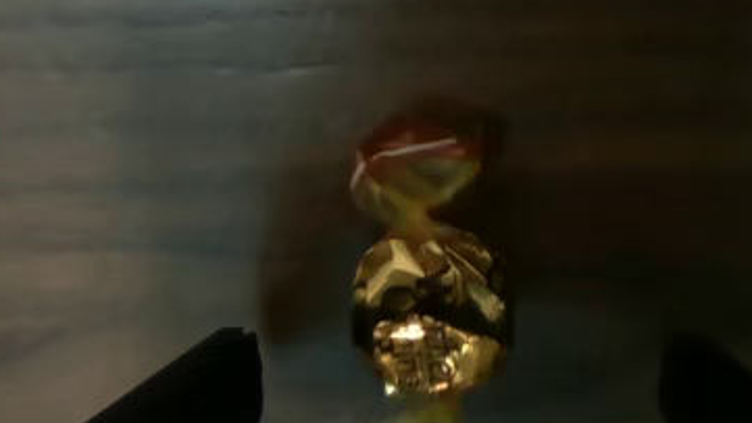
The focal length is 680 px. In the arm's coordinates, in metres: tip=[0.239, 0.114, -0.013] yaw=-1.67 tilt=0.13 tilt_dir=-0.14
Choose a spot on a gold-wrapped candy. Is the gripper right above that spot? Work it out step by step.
Gold-wrapped candy: at (425, 290)
Where the gripper would land: (471, 334)
Offset right in the image: about -0.006 m
Offset up in the image: about 0.012 m
Image right, in the arm's axes = (cos(yaw), sin(yaw)) = (cos(-1.67), sin(-1.67)) = (-0.099, -0.995)
Image up, in the arm's axes = (-sin(yaw), cos(yaw)) = (0.995, -0.099)
Move = offset right * image right + offset up * image up = -0.006 * (-0.099, -0.995) + 0.012 * (0.995, -0.099) = (0.013, 0.005) m
New position = tip + move = (0.239, 0.114) + (0.013, 0.005) = (0.252, 0.119) m
Distance to move = sqrt(0.013^2 + 0.005^2) = 0.014 m
Lined up (within 0.02 m)? 0.014 < 0.02, so yes
